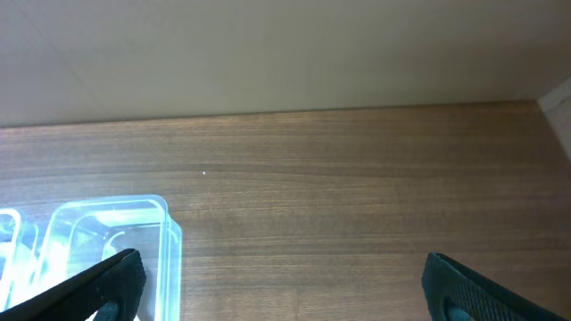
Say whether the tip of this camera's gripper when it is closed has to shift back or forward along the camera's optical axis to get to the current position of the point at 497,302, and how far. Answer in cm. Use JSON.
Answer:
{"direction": "back", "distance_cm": 3.1}

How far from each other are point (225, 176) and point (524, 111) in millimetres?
559

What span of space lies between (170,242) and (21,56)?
299 mm

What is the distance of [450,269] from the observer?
3.18 inches

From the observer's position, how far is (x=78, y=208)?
1.092ft

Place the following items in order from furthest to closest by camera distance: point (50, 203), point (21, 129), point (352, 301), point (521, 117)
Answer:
point (521, 117), point (21, 129), point (50, 203), point (352, 301)

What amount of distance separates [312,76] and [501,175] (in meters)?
0.357

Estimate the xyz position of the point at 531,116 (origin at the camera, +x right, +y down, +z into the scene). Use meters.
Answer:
(0.461, -0.080, 0.532)

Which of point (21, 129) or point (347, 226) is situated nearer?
point (347, 226)

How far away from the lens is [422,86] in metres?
0.478

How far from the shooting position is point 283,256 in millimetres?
410

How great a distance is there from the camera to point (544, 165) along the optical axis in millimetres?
489

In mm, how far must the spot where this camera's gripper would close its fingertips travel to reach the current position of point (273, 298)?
329

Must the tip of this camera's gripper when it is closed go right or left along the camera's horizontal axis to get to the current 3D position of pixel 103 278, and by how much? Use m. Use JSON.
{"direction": "left", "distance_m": 0.046}

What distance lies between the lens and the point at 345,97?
492 millimetres

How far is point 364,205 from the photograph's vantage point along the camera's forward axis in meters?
0.447

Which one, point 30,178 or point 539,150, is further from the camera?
point 539,150

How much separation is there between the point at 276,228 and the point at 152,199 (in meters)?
0.178

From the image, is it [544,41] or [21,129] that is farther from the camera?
[21,129]

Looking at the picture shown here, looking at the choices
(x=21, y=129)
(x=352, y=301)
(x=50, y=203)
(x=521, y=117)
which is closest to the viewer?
(x=352, y=301)

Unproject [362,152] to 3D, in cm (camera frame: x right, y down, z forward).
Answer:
(13.4, -1.1, 48.6)

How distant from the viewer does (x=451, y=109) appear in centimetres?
53.0

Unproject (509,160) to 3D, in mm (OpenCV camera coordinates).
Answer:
(389, 1, 491)

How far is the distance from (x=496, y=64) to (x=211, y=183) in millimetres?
478

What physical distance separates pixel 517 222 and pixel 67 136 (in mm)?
737

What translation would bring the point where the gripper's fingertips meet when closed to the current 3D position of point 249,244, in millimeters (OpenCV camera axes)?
(-48, 88, 321)

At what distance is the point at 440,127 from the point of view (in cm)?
51.3
